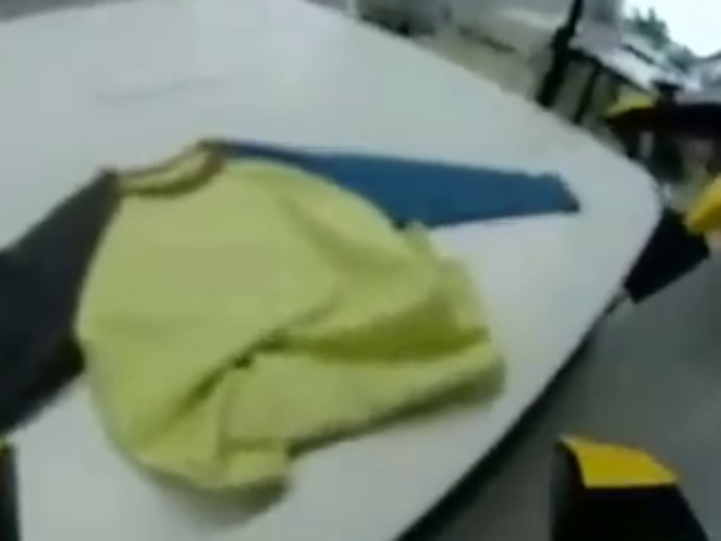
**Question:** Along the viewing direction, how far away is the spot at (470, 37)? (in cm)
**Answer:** 461.9 cm

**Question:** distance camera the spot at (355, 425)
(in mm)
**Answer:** 287 mm

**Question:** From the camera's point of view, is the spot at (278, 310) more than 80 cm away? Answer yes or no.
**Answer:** no

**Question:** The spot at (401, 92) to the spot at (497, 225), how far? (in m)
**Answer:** 0.348 m

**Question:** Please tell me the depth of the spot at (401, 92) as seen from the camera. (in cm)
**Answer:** 75.5 cm

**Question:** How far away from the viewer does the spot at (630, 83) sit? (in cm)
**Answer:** 80.2 cm

